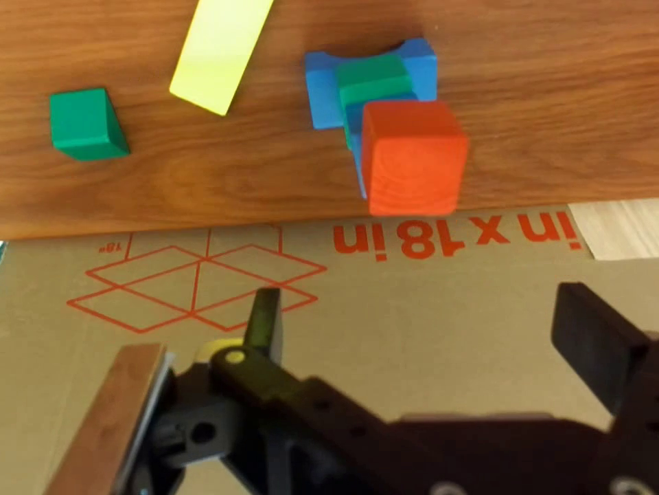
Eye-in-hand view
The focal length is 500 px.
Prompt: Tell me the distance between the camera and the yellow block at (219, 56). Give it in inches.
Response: 10 in.

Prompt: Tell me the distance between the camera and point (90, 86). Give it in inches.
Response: 10 in.

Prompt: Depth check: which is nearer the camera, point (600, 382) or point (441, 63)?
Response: Point (600, 382).

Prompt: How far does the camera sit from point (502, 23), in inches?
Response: 10 in.

